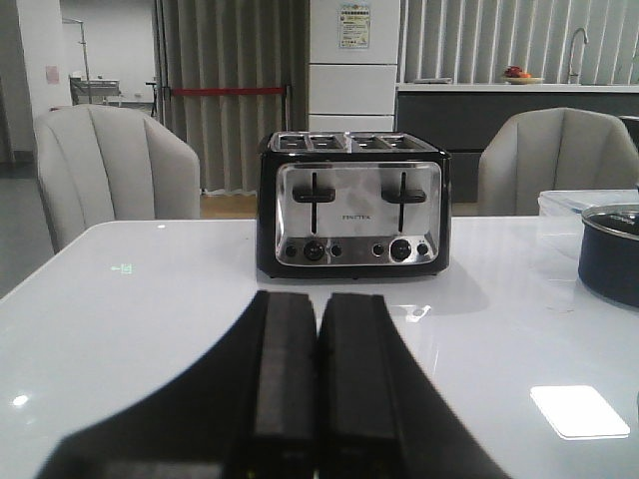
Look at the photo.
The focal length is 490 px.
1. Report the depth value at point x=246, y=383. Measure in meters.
0.078 meters.
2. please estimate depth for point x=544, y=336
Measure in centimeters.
52.9 centimeters.
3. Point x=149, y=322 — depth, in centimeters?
55.1 centimeters.
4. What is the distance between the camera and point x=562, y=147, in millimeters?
1680 millimeters.
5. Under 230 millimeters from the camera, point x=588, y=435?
No.
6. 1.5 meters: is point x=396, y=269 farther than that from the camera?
No.
